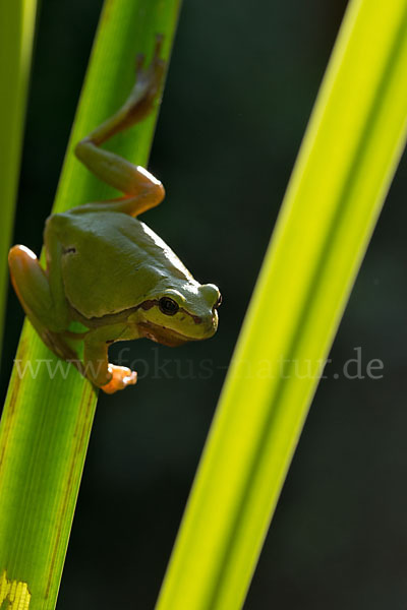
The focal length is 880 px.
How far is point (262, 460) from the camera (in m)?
0.12
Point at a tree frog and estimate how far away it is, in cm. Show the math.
Position in the image: (112, 261)
Endpoints: (103, 389), (158, 36)
Apparent span = √((158 − 103)² + (389 − 36)²) = 357 px
Physical span ≈ 7.0 cm
Distance from the camera = focal length × physical span / apparent span = 880 × 7.0 / 357 = 17.3 cm
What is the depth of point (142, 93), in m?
0.17
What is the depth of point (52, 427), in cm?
14.6
